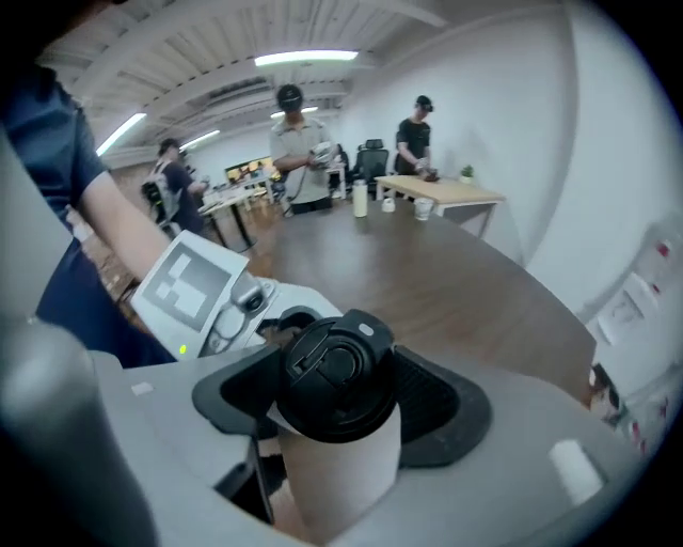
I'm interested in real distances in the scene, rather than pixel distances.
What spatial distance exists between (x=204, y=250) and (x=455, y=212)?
6.851ft

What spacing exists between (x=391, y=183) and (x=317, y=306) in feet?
5.093

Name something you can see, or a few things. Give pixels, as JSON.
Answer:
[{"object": "travel cup", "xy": [339, 470]}, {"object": "black lid", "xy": [333, 372]}]

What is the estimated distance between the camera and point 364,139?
9.532 feet

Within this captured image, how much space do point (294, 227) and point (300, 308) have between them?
65.7cm

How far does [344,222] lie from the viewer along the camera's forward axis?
2.380 ft

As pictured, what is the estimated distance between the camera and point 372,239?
583 millimetres

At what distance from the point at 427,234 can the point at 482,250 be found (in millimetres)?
216

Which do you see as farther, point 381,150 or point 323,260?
point 381,150

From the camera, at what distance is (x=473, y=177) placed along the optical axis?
4.135 feet

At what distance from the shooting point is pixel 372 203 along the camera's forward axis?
0.896m

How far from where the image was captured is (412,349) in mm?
269

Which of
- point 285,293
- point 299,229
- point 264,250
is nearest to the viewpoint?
point 285,293

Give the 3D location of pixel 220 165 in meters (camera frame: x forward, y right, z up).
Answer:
(3.541, -3.513, 3.046)

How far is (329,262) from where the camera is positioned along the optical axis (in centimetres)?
50.3

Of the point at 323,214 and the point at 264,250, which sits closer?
the point at 323,214

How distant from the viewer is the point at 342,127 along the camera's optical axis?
348.6 cm

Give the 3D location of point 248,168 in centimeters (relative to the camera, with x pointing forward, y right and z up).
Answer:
(368.6, -258.7, 282.4)
